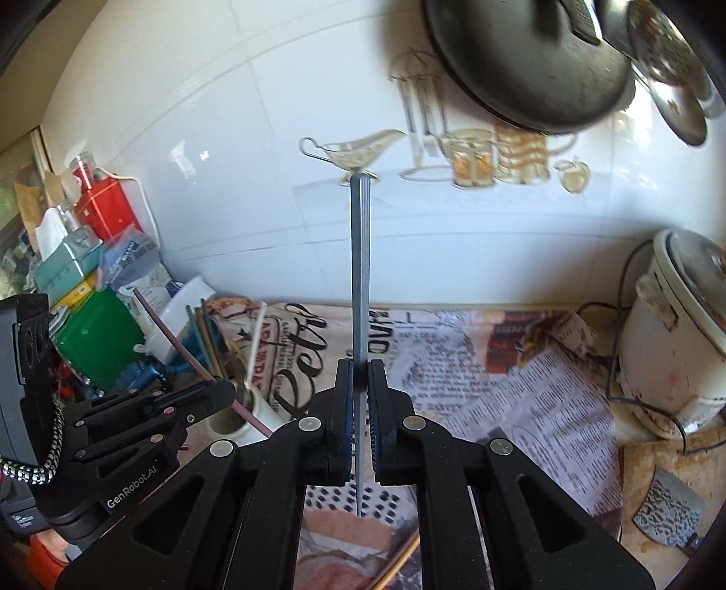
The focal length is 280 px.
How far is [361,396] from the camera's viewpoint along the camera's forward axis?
0.121m

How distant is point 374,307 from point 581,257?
0.339m

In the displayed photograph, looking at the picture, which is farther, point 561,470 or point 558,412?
point 558,412

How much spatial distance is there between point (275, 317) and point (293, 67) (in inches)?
16.89

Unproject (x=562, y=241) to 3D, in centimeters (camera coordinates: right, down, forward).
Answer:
(28.6, -8.0, 30.2)

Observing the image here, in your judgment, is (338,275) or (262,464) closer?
(262,464)

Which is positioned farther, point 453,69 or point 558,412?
point 558,412

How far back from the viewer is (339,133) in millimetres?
296

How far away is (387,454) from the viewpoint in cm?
6.9

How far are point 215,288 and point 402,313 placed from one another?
1.338 ft

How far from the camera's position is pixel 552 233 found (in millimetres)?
302

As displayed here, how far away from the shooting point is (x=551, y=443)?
0.259 metres

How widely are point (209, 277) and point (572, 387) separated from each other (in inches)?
27.46

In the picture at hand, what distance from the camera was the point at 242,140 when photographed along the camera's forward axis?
0.325 metres

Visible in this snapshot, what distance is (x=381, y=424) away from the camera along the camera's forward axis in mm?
80

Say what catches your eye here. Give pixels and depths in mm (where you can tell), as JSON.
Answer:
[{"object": "grey chopstick", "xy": [360, 272], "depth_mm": 103}, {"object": "dark pan", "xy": [521, 59]}, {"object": "gold chopstick", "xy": [399, 561]}, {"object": "white rice cooker", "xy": [671, 344]}, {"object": "green container", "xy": [95, 338]}, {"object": "cleaver", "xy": [667, 513]}]

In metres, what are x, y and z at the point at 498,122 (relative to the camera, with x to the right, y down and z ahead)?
(0.160, -0.197, 0.236)

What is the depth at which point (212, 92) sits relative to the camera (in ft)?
0.901
